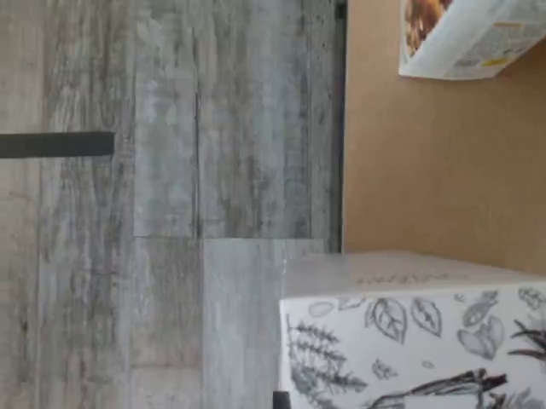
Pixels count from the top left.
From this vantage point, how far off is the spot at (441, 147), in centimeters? Roughly 31.3 cm.
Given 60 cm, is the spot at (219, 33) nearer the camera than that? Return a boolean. True
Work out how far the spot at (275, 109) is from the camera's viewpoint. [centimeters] It's roughly 39.3 cm from the lens.
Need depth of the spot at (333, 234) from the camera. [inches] Close to 15.3 in.
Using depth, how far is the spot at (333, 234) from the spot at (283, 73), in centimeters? Looks like 12.9 cm.
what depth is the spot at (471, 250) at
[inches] 12.2 in from the camera.
